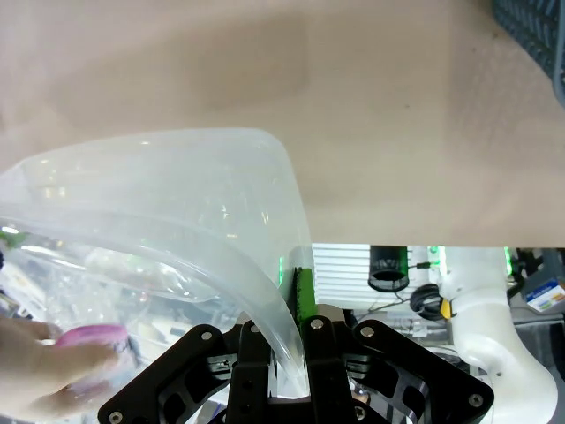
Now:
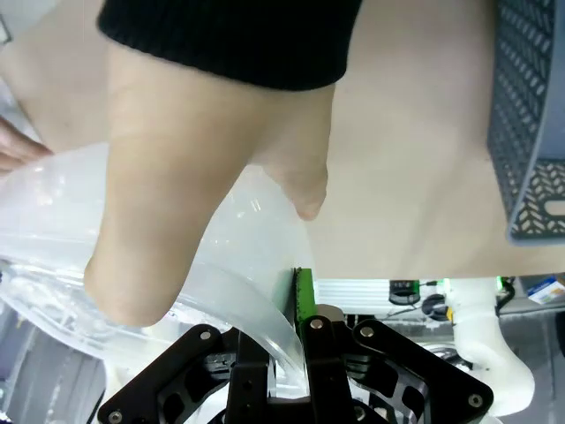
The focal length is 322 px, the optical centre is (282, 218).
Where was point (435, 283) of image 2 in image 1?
[428, 265]
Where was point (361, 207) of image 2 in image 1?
[320, 111]
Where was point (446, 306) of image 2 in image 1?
[440, 299]
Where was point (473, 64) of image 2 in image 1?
out of view
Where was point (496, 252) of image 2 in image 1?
[513, 204]
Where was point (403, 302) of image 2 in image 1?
[386, 288]
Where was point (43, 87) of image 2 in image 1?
out of view
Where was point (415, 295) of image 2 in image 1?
[402, 279]
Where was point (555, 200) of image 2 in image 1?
out of view
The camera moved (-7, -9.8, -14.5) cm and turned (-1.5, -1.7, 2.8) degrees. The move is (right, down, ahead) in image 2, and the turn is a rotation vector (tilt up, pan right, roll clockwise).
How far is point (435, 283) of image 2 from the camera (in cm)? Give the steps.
Match in image 1: (428, 265)
Lens distortion: too large to triangulate
Estimated depth ≈ 72.8 cm
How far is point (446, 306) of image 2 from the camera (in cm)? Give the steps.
Match in image 1: (440, 299)
Lens distortion: too large to triangulate
Estimated depth ≈ 87.2 cm
